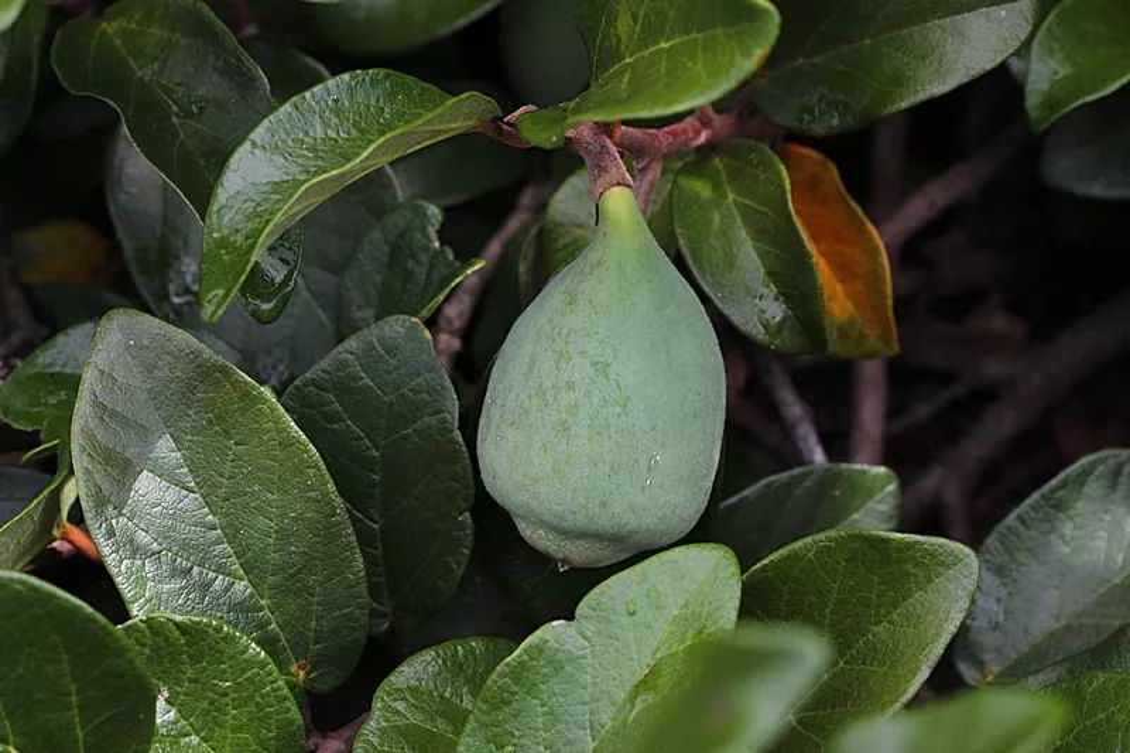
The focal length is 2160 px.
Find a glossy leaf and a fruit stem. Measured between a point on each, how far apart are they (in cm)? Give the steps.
Glossy leaf: pixel (213, 499), depth ≈ 36.4 cm
Fruit stem: pixel (599, 157), depth ≈ 35.9 cm
Difference in the image plane ≈ 8.6 cm
Depth difference = 36.4 − 35.9 = 0.5 cm
Distance = √(difference in the image plane² + depth difference²) = √(8.6² + 0.5²) = 8.6 cm
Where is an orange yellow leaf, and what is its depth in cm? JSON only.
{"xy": [842, 257], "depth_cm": 42.0}
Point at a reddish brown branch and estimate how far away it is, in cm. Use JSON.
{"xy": [479, 280], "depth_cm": 44.8}
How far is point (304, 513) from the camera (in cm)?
36.6
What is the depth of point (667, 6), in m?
0.334
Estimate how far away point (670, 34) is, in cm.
33.3
